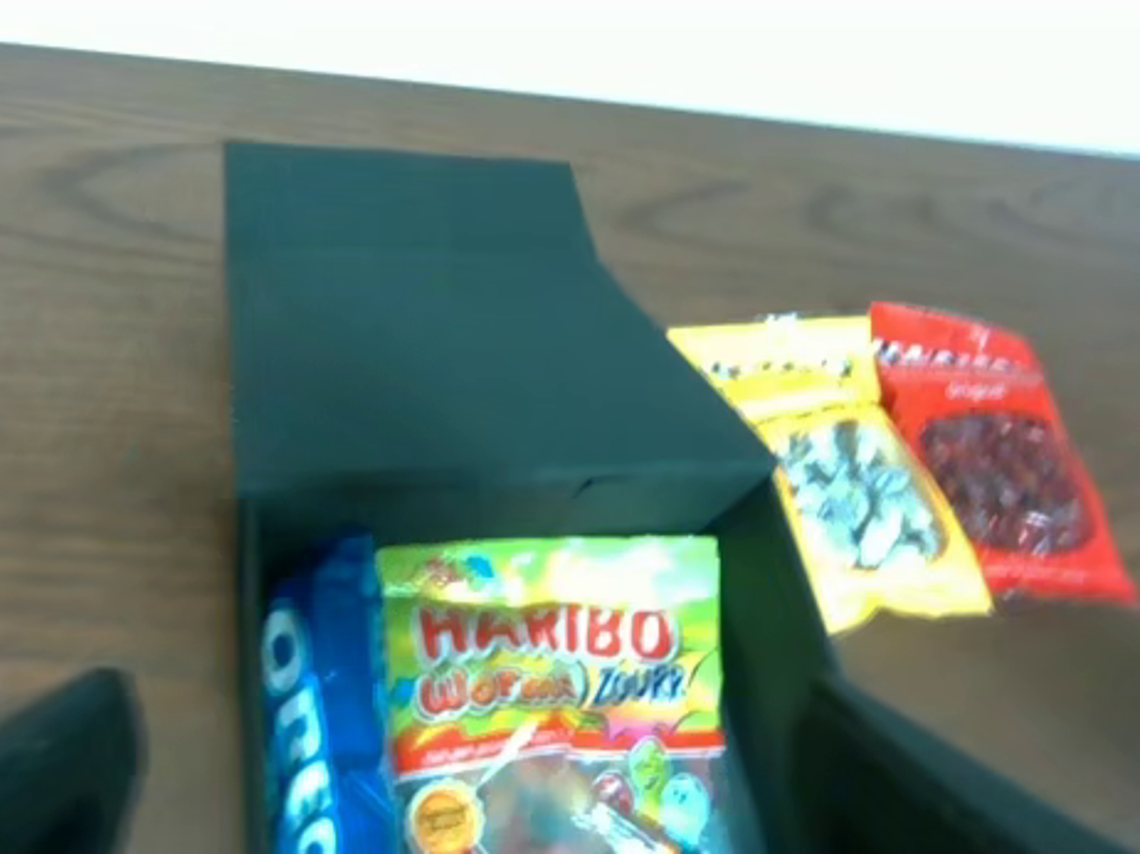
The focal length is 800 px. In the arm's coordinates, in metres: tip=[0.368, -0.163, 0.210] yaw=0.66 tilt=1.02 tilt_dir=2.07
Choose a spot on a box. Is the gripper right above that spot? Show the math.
Box: pixel (470, 403)
Going straight down, the gripper lands at: (306, 834)
Error right in the picture ≈ 0.046 m
Error up in the picture ≈ 0.149 m
Picture right, in the arm's axes = (cos(yaw), sin(yaw)) = (cos(0.66), sin(0.66)) = (0.790, 0.613)
Picture up, in the arm's axes = (-sin(yaw), cos(yaw)) = (-0.613, 0.790)
Move = error right × picture right + error up × picture up = 0.046 × (0.790, 0.613) + 0.149 × (-0.613, 0.790) = (-0.055, 0.146) m
New position = tip + move = (0.368, -0.163) + (-0.055, 0.146) = (0.313, -0.017) m
Distance to move = √((-0.055)² + 0.146²) = 0.156 m
Lined up (within 0.02 m)? 0.156 ≥ 0.02, so no
